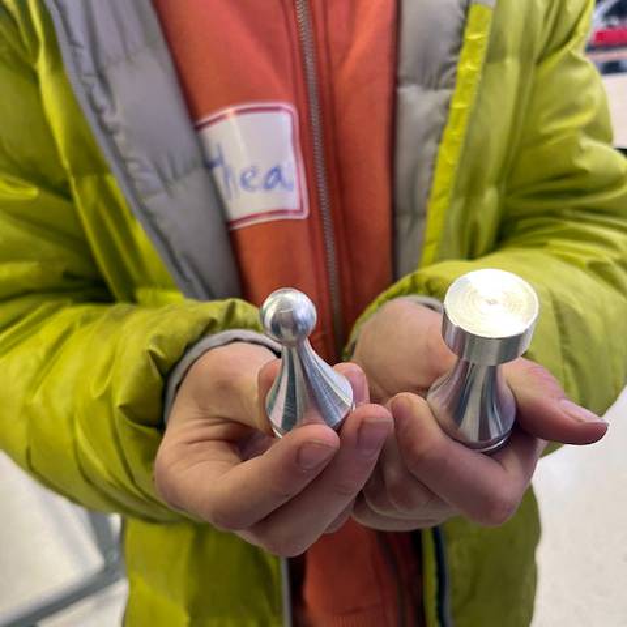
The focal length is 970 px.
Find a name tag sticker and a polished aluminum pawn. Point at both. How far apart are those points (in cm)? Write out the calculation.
Name tag sticker: at (256, 162), depth: about 45.4 cm
Polished aluminum pawn: at (480, 353), depth: about 30.9 cm
Difference across the image: about 11.5 cm
Depth difference = 45.4 - 30.9 = 14.5 cm
Total distance = sqrt(difference across the image^2 + depth difference^2) = sqrt(11.5^2 + 14.5^2) = 18.5 cm
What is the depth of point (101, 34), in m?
0.420
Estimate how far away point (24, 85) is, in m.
0.436
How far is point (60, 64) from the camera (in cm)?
42.4
